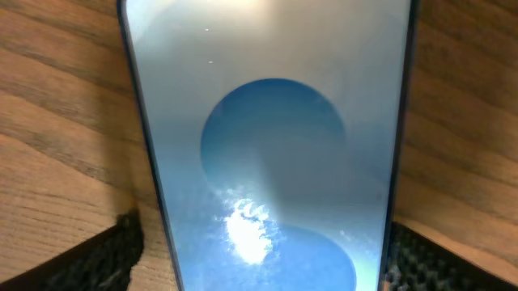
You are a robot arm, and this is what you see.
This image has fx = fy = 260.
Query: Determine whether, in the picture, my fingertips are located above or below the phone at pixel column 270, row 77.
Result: below
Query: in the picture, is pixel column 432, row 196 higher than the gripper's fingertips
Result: yes
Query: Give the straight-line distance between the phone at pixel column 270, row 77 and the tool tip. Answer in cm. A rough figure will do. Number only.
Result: 6
